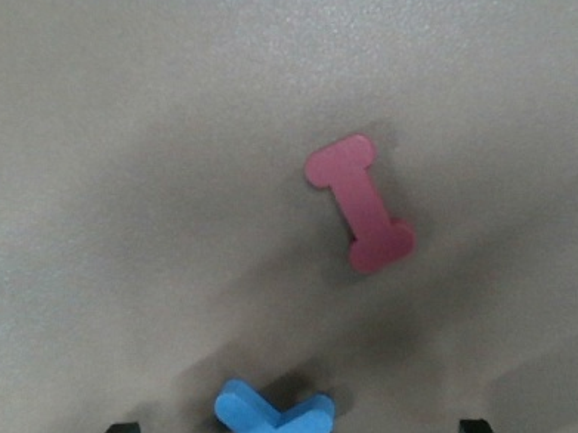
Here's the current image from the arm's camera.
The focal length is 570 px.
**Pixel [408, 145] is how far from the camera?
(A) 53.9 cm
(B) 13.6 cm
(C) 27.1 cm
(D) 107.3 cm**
(B)

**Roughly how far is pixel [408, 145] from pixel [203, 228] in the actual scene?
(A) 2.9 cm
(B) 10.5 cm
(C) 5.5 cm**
(C)

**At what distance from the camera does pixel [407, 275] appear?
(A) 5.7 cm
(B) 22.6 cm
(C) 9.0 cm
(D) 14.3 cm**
(D)

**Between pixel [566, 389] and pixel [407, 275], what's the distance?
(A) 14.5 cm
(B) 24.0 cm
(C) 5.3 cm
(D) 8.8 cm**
(C)

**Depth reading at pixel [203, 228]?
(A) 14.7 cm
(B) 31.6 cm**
(A)

